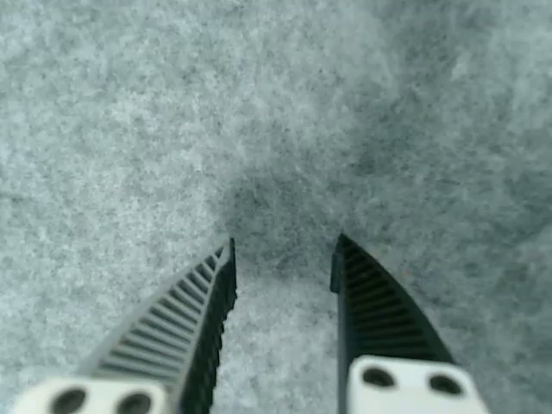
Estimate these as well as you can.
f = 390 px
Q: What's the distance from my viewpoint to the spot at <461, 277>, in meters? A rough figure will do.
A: 0.12 meters.
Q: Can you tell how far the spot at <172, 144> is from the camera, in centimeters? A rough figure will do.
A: 12 centimeters.
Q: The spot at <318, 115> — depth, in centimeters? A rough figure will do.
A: 12 centimeters.
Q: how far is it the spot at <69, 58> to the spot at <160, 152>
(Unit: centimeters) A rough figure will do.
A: 4 centimeters.
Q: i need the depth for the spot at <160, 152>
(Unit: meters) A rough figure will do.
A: 0.12 meters.
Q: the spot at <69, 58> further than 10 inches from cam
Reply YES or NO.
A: NO.
